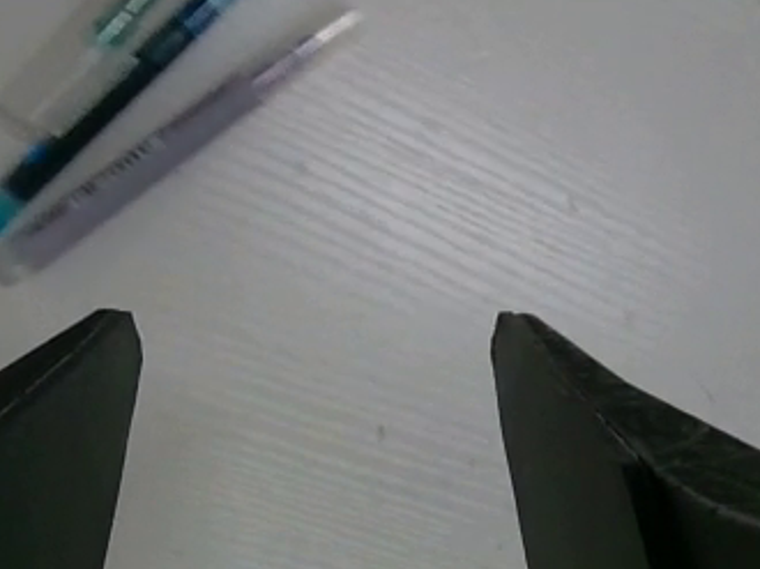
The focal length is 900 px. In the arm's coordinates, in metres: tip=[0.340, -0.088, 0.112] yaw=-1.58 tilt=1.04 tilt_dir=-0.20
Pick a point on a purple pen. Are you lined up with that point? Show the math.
Purple pen: pixel (88, 206)
Spot straight below the gripper: (215, 335)
Error right in the picture ≈ -0.034 m
Error up in the picture ≈ 0.035 m
Picture right, in the arm's axes = (cos(yaw), sin(yaw)) = (cos(-1.58), sin(-1.58)) = (-0.009, -1.000)
Picture up, in the arm's axes = (-sin(yaw), cos(yaw)) = (1.000, -0.009)
Move = error right × picture right + error up × picture up = -0.034 × (-0.009, -1.000) + 0.035 × (1.000, -0.009) = (0.035, 0.034) m
New position = tip + move = (0.340, -0.088) + (0.035, 0.034) = (0.375, -0.054) m
Distance to move = √(0.035² + 0.034²) = 0.049 m
Lined up (within 0.02 m)? 0.049 ≥ 0.02, so no
